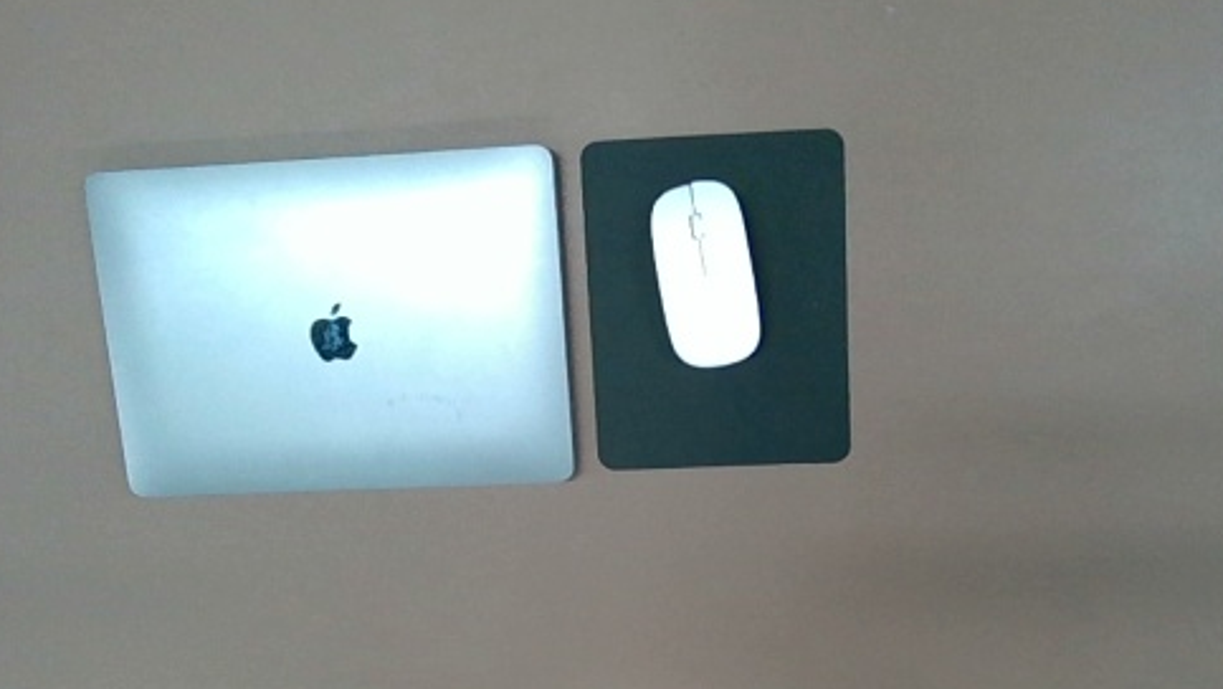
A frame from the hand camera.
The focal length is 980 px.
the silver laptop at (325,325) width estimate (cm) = 21
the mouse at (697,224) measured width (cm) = 6
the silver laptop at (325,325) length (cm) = 30
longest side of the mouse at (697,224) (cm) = 11
